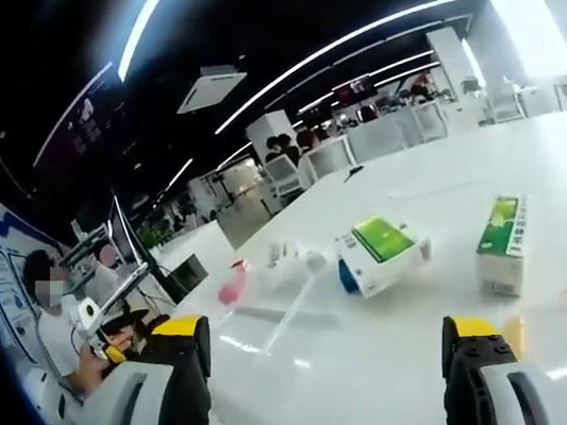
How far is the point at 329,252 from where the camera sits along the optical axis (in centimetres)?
42.1

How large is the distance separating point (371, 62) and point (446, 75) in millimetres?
1853

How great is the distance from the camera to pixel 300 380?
0.620ft

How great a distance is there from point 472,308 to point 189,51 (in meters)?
3.260

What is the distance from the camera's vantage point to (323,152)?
2.081 metres

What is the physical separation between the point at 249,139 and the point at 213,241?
375.7cm

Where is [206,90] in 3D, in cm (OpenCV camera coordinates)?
(-125.0, -183.9, 296.2)

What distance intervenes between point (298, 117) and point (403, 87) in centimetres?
266.3

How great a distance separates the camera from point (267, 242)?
0.675m

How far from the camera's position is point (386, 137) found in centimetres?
135.0

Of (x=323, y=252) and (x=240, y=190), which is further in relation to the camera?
(x=240, y=190)

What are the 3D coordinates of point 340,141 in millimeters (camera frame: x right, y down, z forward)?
(521, -669, 1993)

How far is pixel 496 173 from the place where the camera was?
1.021 feet

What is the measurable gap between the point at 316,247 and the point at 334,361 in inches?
11.60

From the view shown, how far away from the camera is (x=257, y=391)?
0.197m

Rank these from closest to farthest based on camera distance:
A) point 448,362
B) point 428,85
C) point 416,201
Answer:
point 448,362
point 416,201
point 428,85

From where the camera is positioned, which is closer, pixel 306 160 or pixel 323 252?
pixel 323 252

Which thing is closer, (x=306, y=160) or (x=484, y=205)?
(x=484, y=205)

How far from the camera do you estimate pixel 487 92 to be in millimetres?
1708

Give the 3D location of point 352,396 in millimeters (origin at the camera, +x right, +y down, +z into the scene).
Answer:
(52, 165, 144)

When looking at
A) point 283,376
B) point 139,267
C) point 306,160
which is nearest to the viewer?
point 283,376

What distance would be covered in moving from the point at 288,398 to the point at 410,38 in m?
6.215

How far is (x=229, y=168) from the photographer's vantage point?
5.145 m
